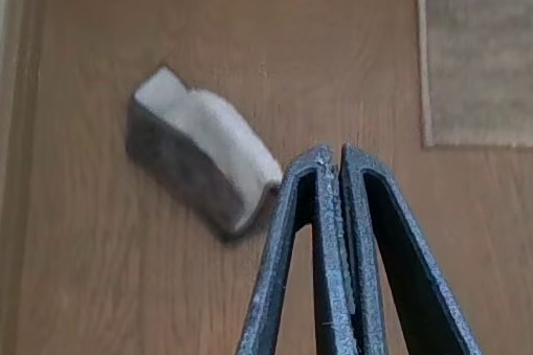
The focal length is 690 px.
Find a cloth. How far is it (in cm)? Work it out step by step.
Location: (199, 148)
Edge pixels: (167, 190), (237, 110)
Size in the image = sqrt((237 - 167)**2 + (190 - 110)**2) = 106 px
Physical size ~ 10.3 cm
Depth = focal length * physical size / size in the image = 690 * 10.3 / 106 = 67.0 cm
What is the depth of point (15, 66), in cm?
65.7
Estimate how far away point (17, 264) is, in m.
0.65
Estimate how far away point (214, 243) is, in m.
0.68
